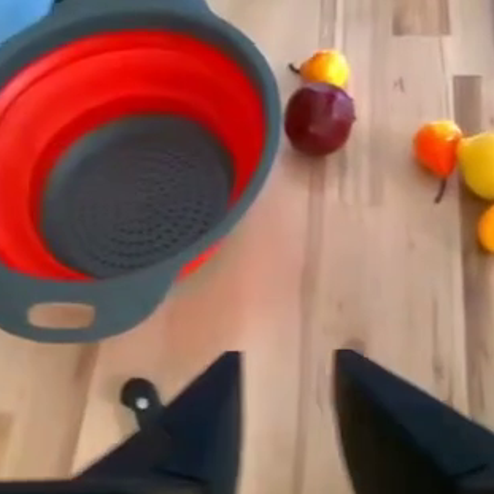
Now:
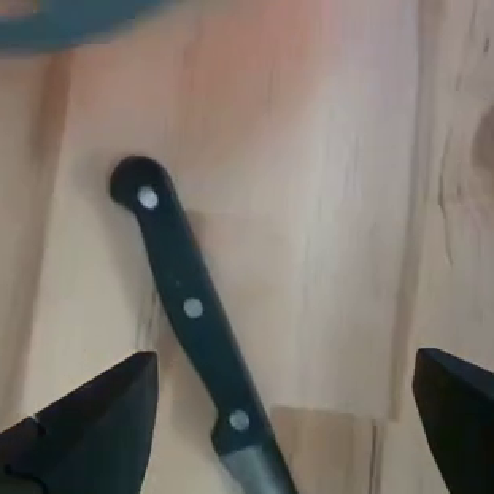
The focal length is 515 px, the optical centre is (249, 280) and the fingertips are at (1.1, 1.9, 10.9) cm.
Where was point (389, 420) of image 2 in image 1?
out of view
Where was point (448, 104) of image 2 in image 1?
[319, 341]
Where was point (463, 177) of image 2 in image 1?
[330, 382]
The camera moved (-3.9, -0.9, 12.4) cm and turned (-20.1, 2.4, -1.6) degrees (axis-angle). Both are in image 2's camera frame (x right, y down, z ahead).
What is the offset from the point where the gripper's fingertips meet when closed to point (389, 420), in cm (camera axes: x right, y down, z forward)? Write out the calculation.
Match in image 1: out of view, so can't triangulate
Depth ≈ 17.4 cm
Right of the camera = (x - centre x) × depth / focal length = (389 - 249) × 17.4 / 515 = 4.7 cm
Down from the camera = (y - centre y) × depth / focal length = (420 - 280) × 17.4 / 515 = 4.7 cm
From the fingertips = (right, down, depth) - fingertips = (4.7, 4.7, 17.4) - (1.1, 1.9, 10.9) = (3.6, 2.8, 6.5) cm
Between the fingers? no
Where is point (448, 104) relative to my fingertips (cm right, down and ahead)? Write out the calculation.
Match in image 1: (319, 341)
Lens distortion: small
Corrected for the turn = (319, 341) rotated by (20.1, -2.4, 1.6) degrees = (299, 160)
Parallax in x = 299 - 448 = -149 px
Pixels from centre = 299 - 249 = 50 px
Depth = (focal length × move right - pixels from centre × move ahead) / parallax = (515 × (-3.9) - 50 × 12.4) / (-149) = (-2008.5 - 620) / (-149) = -2628.5 / (-149) = 17.6 cm
Right of the camera = (x - centre x) × depth / focal length = (448 - 249) × 17.6 / 515 = 6.8 cm
Down from the camera = (y - centre y) × depth / focal length = (104 - 280) × 17.6 / 515 = -6.0 cm
From the fingertips = (right, down, depth) - fingertips = (6.8, -6.0, 17.6) - (1.1, 1.9, 10.9) = (5.7, -7.9, 6.7) cm
Between the fingers? no
